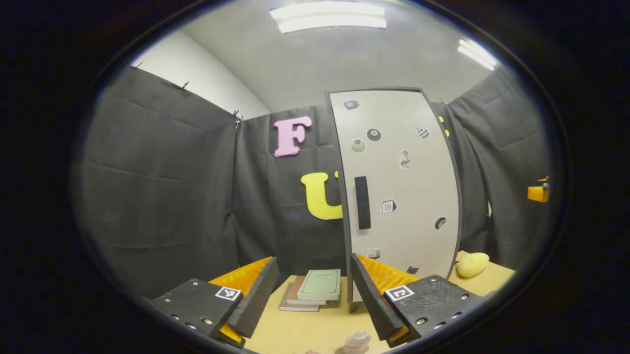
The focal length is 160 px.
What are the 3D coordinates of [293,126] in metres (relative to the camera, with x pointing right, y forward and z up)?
(-0.158, 1.167, 0.465)

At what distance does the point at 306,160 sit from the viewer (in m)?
1.058

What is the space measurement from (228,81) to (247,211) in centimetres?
205.0

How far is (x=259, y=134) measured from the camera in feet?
3.934

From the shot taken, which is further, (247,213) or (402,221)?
(247,213)

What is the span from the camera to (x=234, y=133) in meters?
1.227

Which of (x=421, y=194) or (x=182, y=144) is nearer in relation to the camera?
(x=421, y=194)

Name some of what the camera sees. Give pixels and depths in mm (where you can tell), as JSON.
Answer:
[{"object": "wooden table", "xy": [304, 329]}, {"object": "grey cabinet", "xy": [398, 187], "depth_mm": 408}]

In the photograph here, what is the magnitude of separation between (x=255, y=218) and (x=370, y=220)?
0.839m

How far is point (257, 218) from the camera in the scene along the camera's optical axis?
998 mm

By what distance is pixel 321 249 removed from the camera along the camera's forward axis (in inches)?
34.93

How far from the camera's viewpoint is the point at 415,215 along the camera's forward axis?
1.246 ft

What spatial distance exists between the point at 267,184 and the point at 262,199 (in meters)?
0.121

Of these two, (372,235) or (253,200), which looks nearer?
(372,235)

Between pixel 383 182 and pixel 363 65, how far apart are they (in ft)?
7.767

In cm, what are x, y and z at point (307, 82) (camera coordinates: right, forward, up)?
(-9.8, 216.7, 181.8)

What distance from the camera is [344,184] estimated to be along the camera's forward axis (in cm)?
44.6

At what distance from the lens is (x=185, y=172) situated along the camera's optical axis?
705 millimetres
